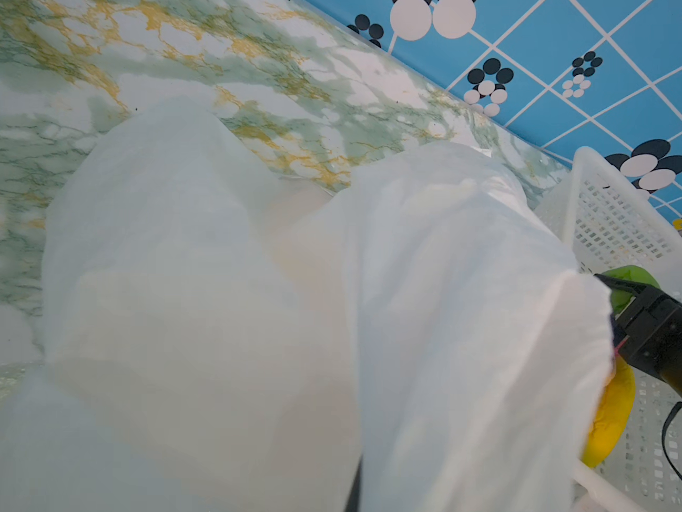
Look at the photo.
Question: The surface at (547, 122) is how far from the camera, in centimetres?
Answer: About 51.9 centimetres

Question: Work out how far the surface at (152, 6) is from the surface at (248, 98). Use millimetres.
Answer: About 114 millimetres

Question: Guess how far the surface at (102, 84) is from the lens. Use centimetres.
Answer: About 30.6 centimetres

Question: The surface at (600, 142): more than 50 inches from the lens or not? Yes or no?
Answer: No

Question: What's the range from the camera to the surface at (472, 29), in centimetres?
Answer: About 43.0 centimetres

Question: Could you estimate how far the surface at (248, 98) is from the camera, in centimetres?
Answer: About 35.3 centimetres

